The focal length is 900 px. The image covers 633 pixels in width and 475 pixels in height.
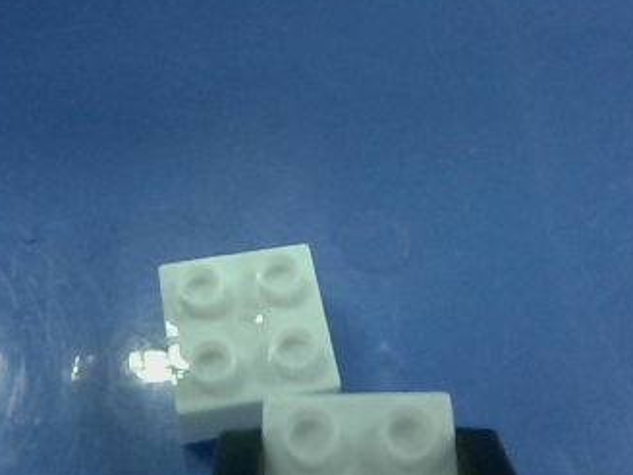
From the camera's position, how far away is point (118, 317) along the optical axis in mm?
201

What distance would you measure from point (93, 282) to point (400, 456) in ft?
0.295

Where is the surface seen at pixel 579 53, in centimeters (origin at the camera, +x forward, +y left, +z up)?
(24.9, -7.4, 5.1)

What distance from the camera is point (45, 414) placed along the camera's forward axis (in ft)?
0.622

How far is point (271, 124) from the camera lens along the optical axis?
0.756ft

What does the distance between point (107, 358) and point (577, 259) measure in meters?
0.111

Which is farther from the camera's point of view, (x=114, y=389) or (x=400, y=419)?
(x=114, y=389)

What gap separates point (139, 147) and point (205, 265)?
2.09 inches

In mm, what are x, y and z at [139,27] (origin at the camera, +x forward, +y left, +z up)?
(244, 49, 58)

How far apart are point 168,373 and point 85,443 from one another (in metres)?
0.022

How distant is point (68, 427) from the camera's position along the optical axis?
0.618 feet

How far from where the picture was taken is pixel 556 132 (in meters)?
0.235

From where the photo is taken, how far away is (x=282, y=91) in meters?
0.236

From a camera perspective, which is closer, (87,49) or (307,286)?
(307,286)

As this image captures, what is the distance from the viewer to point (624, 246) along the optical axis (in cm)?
21.9

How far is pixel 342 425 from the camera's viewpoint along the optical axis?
0.495 feet

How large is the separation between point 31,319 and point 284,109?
0.082 meters

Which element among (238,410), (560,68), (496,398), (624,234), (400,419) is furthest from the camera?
(560,68)

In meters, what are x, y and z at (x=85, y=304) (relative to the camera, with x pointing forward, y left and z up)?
(0.202, 0.052, -0.015)

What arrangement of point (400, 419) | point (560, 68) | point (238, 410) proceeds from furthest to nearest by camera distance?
point (560, 68)
point (238, 410)
point (400, 419)

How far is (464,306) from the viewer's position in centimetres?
20.8

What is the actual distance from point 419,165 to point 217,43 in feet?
0.216

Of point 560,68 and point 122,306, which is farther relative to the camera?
point 560,68
